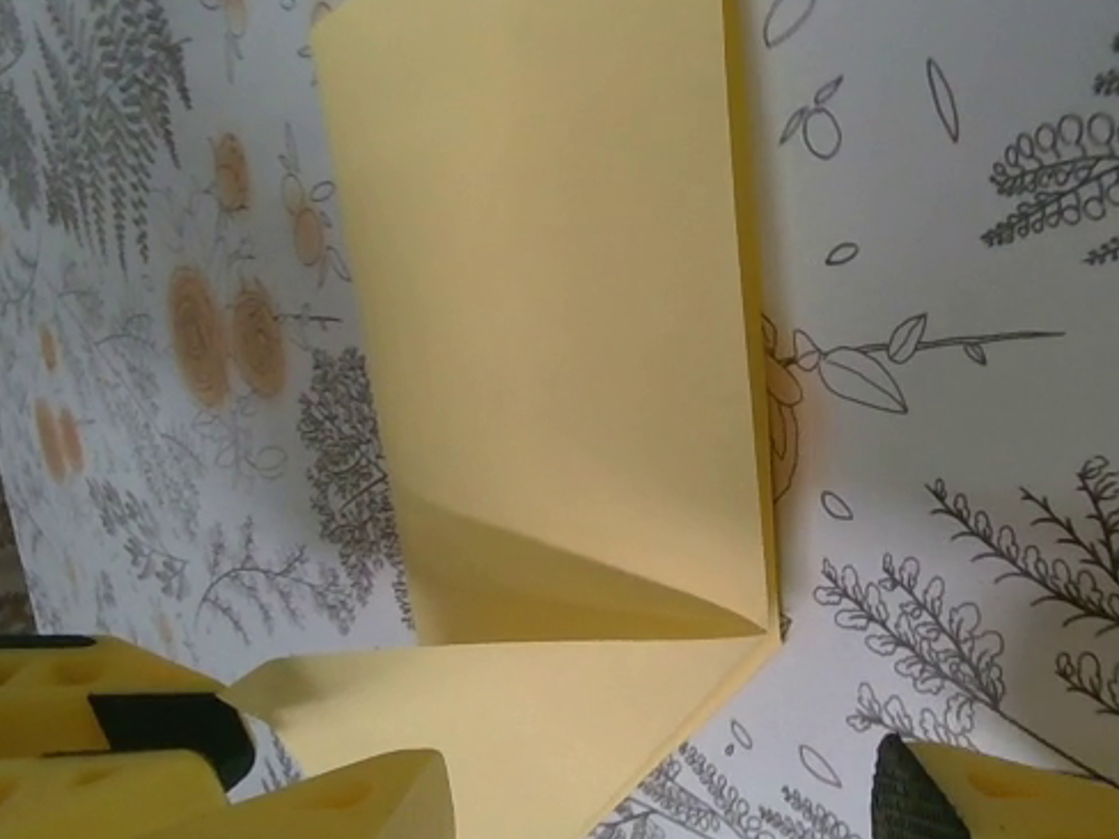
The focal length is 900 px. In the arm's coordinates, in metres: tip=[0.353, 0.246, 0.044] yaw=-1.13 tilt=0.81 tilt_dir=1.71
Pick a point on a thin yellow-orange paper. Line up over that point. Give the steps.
Thin yellow-orange paper: pixel (530, 90)
Spot straight below the gripper: (836, 682)
Error right in the image ≈ -0.048 m
Error up in the image ≈ 0.077 m
Image right, in the arm's axes = (cos(yaw), sin(yaw)) = (cos(-1.13), sin(-1.13)) = (0.427, -0.904)
Image up, in the arm's axes = (-sin(yaw), cos(yaw)) = (0.904, 0.427)
Move = error right · image right + error up · image up = -0.048 · (0.427, -0.904) + 0.077 · (0.904, 0.427) = (0.049, 0.076) m
Goal = tip + move = (0.353, 0.246) + (0.049, 0.076) = (0.402, 0.322) m
Distance to move = √(0.049² + 0.076²) = 0.090 m
Lined up already (within 0.02 m)? 0.090 ≥ 0.02, so no
